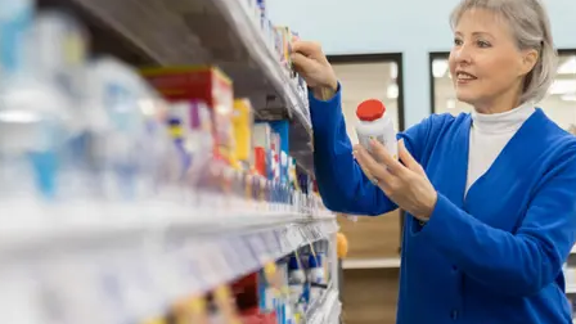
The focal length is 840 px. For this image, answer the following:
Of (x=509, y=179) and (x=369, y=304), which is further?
(x=369, y=304)

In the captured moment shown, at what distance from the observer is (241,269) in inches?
39.7

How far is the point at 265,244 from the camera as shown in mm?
1336

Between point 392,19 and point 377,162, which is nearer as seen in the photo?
point 377,162

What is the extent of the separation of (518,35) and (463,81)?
7.4 inches

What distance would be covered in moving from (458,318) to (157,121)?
1565mm

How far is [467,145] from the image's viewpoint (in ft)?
7.51

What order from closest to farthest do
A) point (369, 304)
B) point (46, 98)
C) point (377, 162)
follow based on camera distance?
point (46, 98) < point (377, 162) < point (369, 304)

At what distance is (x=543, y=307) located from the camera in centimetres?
215

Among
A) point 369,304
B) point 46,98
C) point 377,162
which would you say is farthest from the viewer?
point 369,304

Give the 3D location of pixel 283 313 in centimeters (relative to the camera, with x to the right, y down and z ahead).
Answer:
(-1, 32, 180)

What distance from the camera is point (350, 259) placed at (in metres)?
6.75

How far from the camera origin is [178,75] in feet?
3.50

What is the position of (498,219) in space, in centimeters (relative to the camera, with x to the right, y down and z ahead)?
(54, 15, 214)

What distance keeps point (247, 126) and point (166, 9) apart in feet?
0.70

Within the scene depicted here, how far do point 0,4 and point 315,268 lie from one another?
2419 millimetres

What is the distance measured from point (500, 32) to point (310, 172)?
4.33ft

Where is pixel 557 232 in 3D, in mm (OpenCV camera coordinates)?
(659, 172, 2022)

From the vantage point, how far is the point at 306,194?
2633mm

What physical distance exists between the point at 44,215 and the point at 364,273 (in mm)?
6647

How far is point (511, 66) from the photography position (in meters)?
2.19

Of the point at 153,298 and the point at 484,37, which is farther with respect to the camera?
the point at 484,37

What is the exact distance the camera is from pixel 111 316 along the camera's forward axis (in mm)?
538
